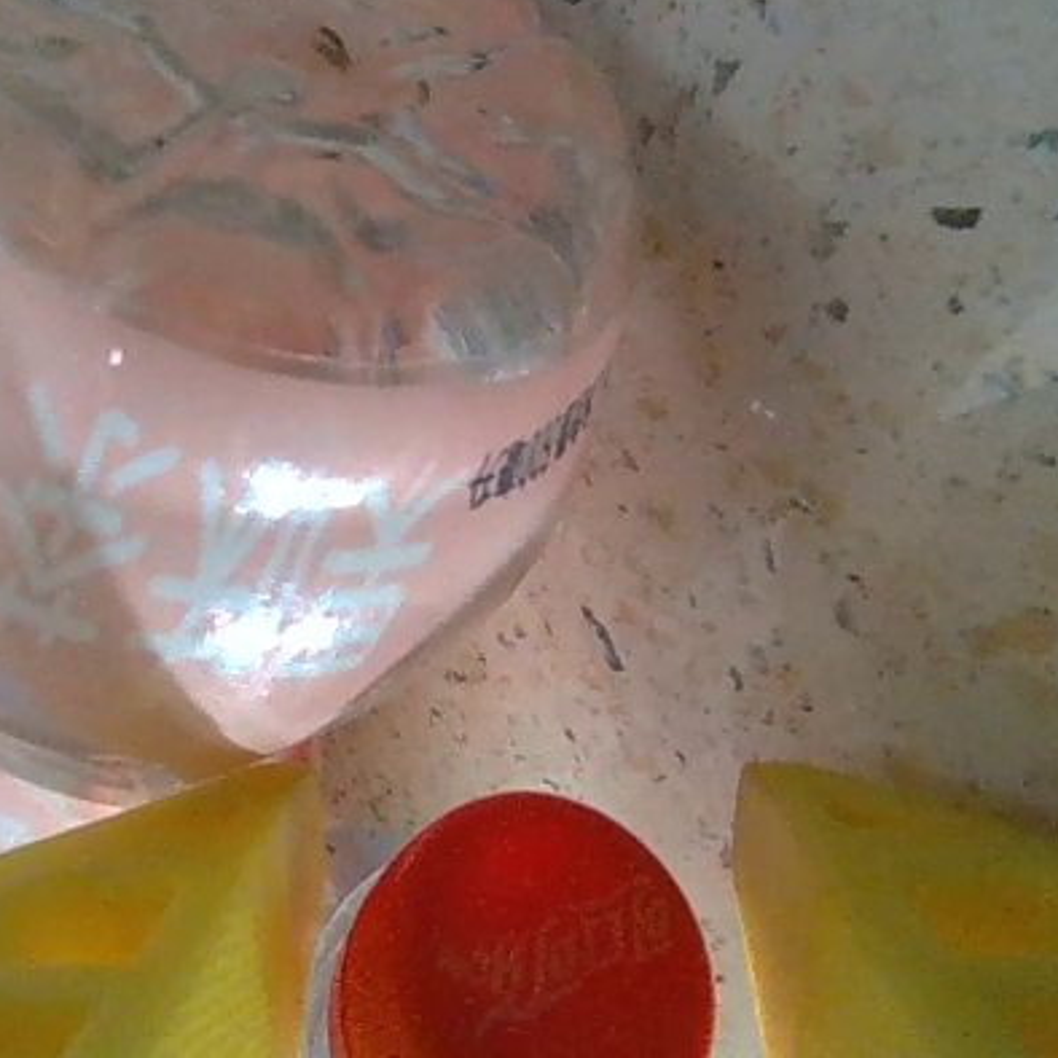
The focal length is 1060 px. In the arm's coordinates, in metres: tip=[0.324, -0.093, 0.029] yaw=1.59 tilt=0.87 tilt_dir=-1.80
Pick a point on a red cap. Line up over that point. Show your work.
Red cap: at (527, 930)
Going straight down, the gripper lands at: (527, 814)
Offset right in the image ≈ 0.012 m
Offset up in the image ≈ 0.001 m
Image right, in the arm's axes = (cos(yaw), sin(yaw)) = (cos(1.59), sin(1.59)) = (-0.019, 1.000)
Image up, in the arm's axes = (-sin(yaw), cos(yaw)) = (-1.000, -0.019)
Move = offset right · image right + offset up · image up = 0.012 · (-0.019, 1.000) + 0.001 · (-1.000, -0.019) = (-0.001, 0.012) m
Target = tip + move = (0.324, -0.093) + (-0.001, 0.012) = (0.323, -0.081) m
Distance to move = √((-0.001)² + 0.012²) = 0.012 m
Lined up already (within 0.02 m)? 0.012 < 0.02, so yes
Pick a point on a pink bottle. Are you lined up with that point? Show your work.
Pink bottle: at (175, 218)
Going straight down, the gripper lands at: (527, 814)
Offset right in the image ≈ -0.004 m
Offset up in the image ≈ 0.053 m
Image right, in the arm's axes = (cos(yaw), sin(yaw)) = (cos(1.59), sin(1.59)) = (-0.019, 1.000)
Image up, in the arm's axes = (-sin(yaw), cos(yaw)) = (-1.000, -0.019)
Move = offset right · image right + offset up · image up = -0.004 · (-0.019, 1.000) + 0.053 · (-1.000, -0.019) = (-0.053, -0.005) m
Target = tip + move = (0.324, -0.093) + (-0.053, -0.005) = (0.271, -0.098) m
Distance to move = √((-0.053)² + (-0.005)²) = 0.053 m
Lined up (within 0.02 m)? 0.053 ≥ 0.02, so no
